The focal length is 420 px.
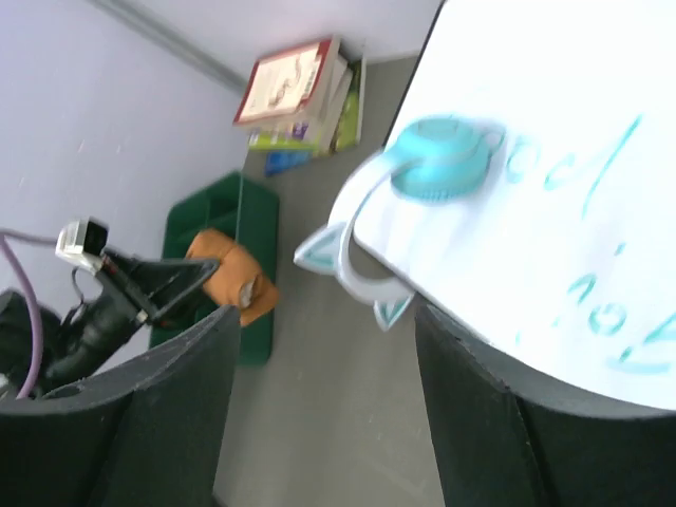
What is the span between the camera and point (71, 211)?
2.266 feet

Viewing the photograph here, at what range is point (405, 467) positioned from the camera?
1.420 feet

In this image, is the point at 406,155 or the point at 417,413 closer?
the point at 406,155

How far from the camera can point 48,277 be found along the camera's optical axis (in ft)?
2.25

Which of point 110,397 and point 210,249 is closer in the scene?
point 110,397

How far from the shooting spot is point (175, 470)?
87 millimetres

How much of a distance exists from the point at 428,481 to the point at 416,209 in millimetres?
277

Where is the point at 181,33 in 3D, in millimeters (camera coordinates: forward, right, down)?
(731, -280, -399)

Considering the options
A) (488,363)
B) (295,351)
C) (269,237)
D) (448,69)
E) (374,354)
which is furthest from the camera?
(269,237)

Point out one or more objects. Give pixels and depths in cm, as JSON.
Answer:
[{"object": "tan roll", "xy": [227, 277], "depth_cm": 44.7}]

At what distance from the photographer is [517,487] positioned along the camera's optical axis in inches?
2.72

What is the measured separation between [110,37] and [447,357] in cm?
80.3

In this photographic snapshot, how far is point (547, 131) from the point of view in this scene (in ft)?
1.12

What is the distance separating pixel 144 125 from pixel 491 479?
81.4cm

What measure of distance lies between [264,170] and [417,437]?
519mm

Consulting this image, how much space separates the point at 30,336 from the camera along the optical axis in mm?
396

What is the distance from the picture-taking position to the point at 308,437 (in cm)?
52.7

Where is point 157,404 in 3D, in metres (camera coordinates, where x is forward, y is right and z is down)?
(0.078, -0.034, 0.028)
